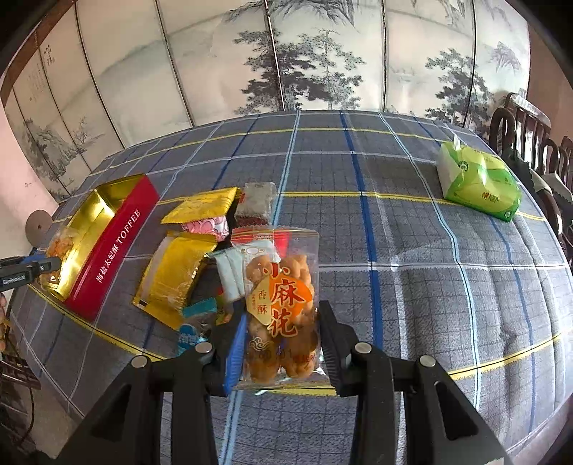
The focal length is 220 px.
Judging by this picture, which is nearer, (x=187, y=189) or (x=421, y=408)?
(x=421, y=408)

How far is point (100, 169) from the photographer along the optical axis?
537 mm

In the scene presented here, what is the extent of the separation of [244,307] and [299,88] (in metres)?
1.000

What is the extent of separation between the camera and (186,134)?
0.512 m

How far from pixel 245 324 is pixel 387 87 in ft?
3.731

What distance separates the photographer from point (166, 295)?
189 mm

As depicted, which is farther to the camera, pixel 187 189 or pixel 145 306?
pixel 187 189

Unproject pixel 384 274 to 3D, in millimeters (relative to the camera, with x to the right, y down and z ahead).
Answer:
(95, 25, 188)

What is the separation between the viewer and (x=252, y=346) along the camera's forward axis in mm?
101

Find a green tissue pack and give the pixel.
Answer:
(480, 185)

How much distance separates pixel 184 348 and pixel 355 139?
0.411m

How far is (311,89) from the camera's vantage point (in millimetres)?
788

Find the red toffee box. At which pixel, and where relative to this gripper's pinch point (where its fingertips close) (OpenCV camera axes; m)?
[111, 243], offset (-0.226, -0.043, 0.098)

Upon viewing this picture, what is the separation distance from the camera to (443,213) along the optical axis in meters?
0.225

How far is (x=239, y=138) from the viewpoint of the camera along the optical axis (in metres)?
0.414

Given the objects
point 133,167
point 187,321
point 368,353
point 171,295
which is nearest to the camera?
point 368,353

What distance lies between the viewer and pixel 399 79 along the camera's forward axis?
68.8 cm

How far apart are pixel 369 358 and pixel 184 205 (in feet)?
0.741

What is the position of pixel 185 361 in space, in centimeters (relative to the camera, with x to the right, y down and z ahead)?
(-3.5, 4.2, 6.7)
